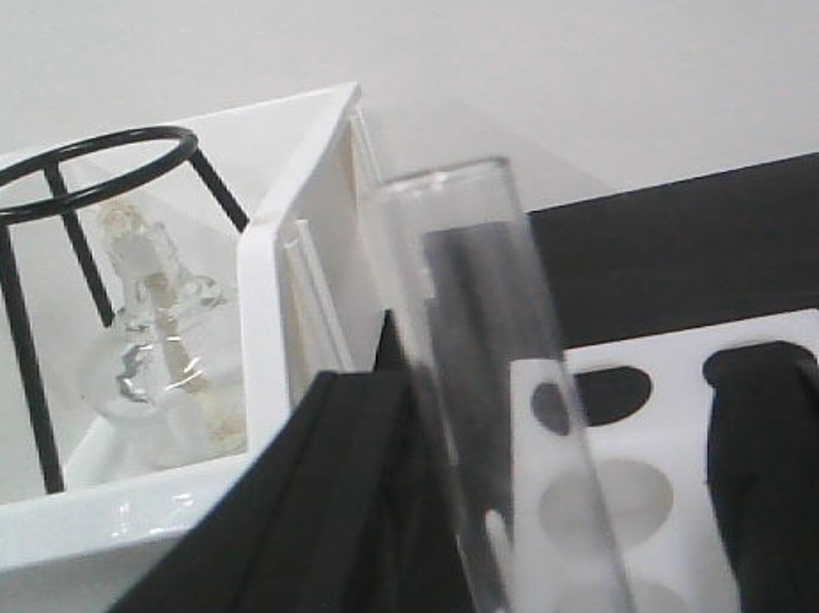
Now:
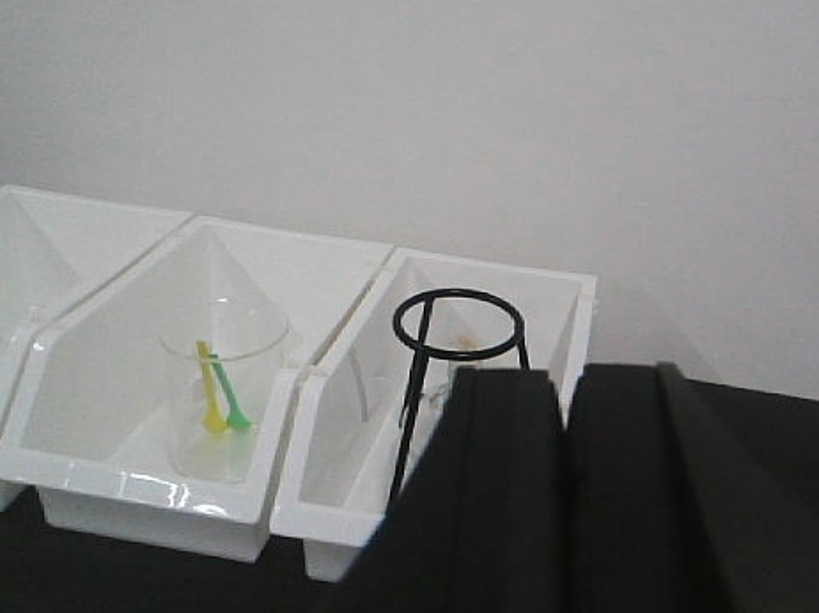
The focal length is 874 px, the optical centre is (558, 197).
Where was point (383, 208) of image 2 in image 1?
[46, 116]
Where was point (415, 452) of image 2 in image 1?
[77, 405]
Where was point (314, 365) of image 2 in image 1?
out of view
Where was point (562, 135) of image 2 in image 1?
out of view
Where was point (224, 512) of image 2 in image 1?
out of view
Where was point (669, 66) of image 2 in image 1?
out of view
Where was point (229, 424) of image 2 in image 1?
out of view
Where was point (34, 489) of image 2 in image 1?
out of view
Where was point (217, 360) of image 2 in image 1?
out of view
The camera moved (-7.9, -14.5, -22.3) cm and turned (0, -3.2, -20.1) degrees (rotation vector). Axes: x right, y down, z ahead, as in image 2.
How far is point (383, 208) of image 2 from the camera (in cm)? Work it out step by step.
Match in image 1: (46, 116)
Lens distortion: small
With the camera's turn undone = (46, 116) rotated by (0, 3.2, 20.1) degrees = (165, -39)
Disparity in y = -39 - 208 = -247 px
Pixels from centre = -39 - 197 = -236 px
Depth = (focal length × move down - pixels from centre × move ahead) / disparity = (874 × (-14.5) - (-236) × (-22.3)) / (-247) = (-12673 - 5262.8) / (-247) = -17935.8 / (-247) = 72.6 cm
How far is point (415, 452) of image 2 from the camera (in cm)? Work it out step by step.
Match in image 1: (77, 405)
Lens distortion: small
With the camera's turn undone = (77, 405) rotated by (0, 3.2, 20.1) degrees = (98, 234)
Disparity in x = 98 - 415 = -317 px
Pixels from centre = 98 - 558 = -460 px
Depth = (focal length × move right - pixels from centre × move ahead) / disparity = (874 × (-7.9) - (-460) × (-22.3)) / (-317) = (-6904.6 - 10258) / (-317) = -17162.6 / (-317) = 54.1 cm
